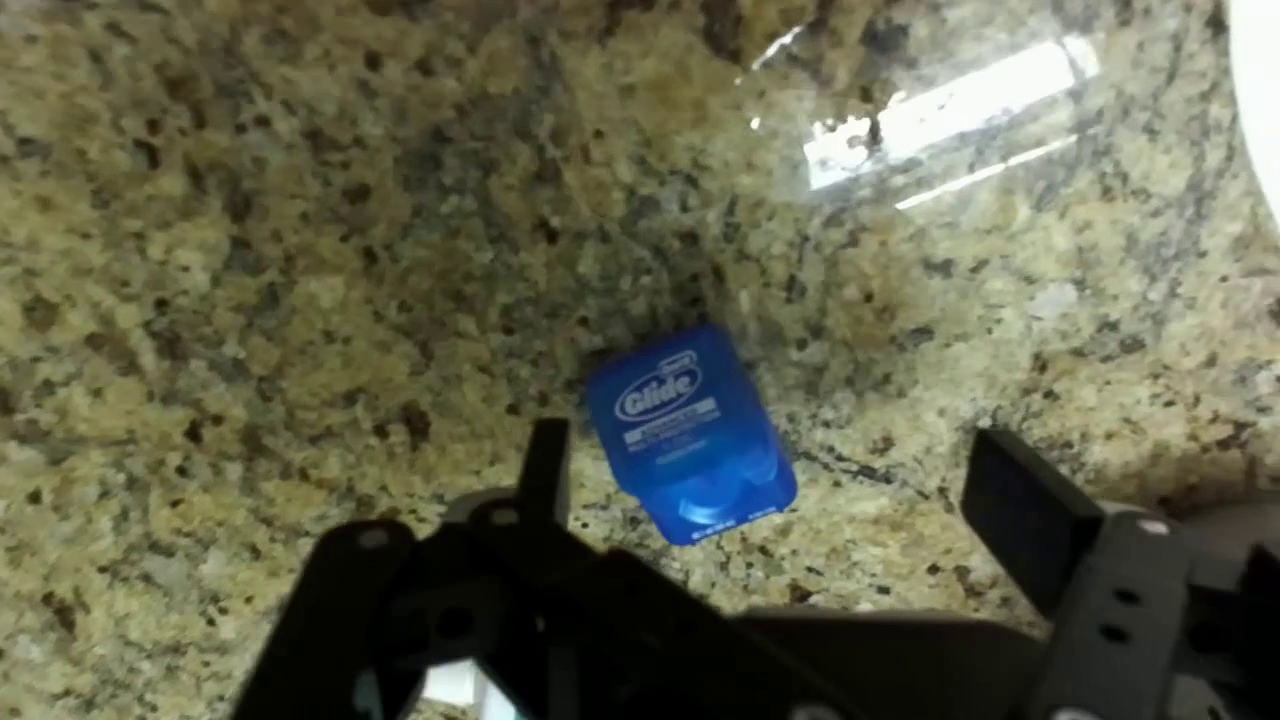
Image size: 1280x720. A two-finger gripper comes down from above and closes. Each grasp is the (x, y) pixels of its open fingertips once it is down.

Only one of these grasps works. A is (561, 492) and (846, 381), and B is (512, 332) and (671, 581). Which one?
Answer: A

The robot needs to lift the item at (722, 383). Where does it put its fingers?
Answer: [[591, 472], [801, 382]]

